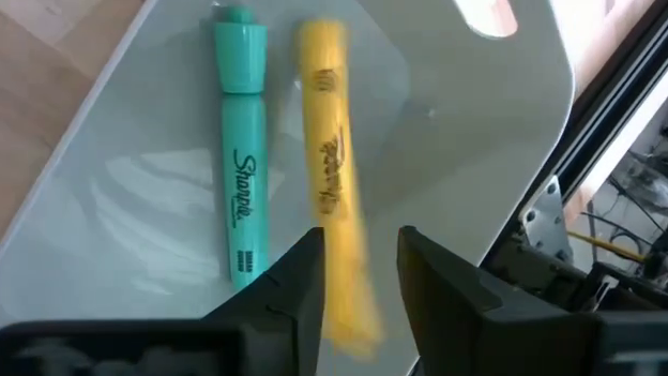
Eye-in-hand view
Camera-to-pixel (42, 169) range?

Approximately 115 mm.

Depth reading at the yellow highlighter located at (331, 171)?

Approximately 132 mm.

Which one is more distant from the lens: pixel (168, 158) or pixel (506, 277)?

Pixel (506, 277).

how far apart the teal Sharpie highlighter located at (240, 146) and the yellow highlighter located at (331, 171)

Approximately 38 mm.

